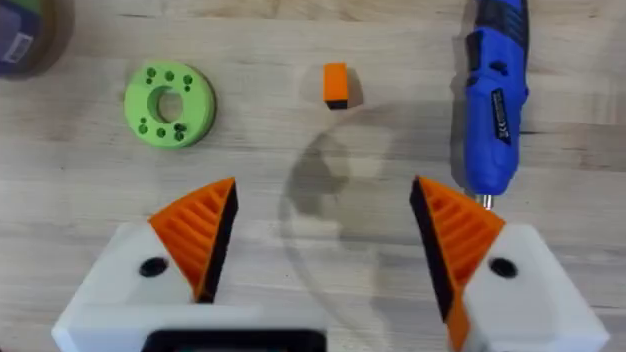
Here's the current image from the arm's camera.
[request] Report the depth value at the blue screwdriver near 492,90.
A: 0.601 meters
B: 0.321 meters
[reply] B
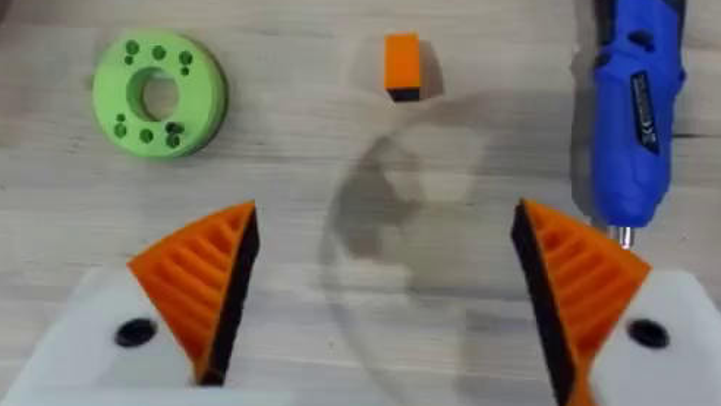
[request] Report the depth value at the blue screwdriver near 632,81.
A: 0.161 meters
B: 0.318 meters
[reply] B
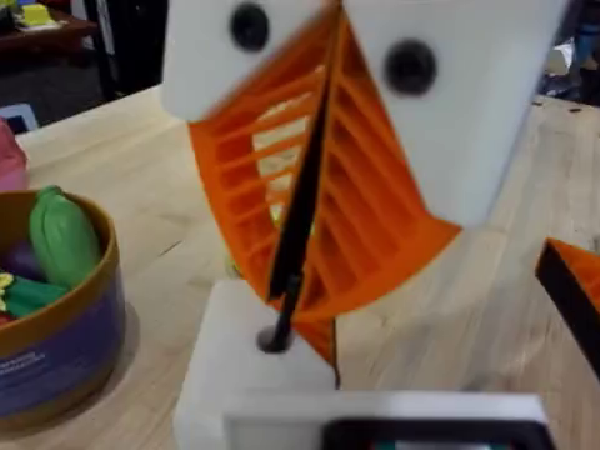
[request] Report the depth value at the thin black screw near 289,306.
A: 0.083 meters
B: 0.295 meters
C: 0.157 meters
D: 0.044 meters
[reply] C
